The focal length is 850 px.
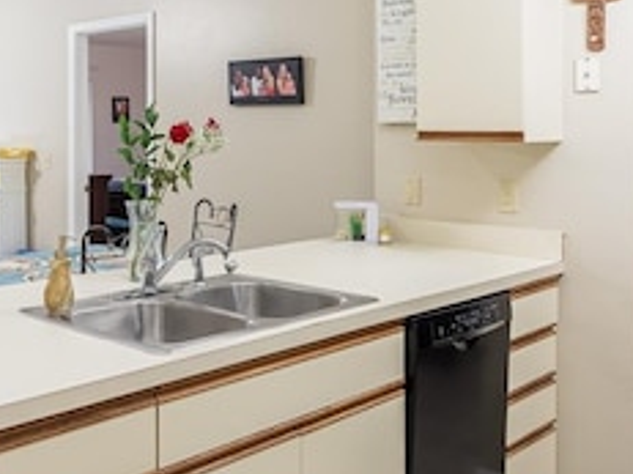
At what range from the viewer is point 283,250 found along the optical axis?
337 centimetres

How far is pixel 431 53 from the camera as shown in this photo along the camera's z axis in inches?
126

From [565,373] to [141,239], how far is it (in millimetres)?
1761

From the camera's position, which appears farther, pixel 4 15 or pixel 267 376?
pixel 4 15

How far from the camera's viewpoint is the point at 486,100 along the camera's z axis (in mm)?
3104

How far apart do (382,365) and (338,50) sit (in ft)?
8.95

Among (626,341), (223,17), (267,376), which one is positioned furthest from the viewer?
(223,17)

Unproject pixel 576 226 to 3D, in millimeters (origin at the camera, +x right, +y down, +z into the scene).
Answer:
(889, -41, 3295)

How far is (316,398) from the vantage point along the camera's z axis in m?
2.11

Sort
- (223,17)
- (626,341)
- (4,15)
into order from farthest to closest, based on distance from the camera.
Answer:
(4,15)
(223,17)
(626,341)

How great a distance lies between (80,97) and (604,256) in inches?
168

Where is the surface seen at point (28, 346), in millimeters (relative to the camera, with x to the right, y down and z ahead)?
(-612, 234, 1738)

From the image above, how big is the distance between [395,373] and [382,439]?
0.18m

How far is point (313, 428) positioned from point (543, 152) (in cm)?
167

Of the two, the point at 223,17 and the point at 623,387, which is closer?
the point at 623,387

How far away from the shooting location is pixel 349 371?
222 cm

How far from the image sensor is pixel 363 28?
4602 millimetres

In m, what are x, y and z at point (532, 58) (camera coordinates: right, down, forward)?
(0.70, -0.60, 3.10)

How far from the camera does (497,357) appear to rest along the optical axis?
9.48 feet

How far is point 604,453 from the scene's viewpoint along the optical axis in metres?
3.30

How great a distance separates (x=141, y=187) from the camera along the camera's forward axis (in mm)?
2330

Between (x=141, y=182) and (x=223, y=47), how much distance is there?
307 centimetres

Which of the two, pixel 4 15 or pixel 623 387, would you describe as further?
pixel 4 15
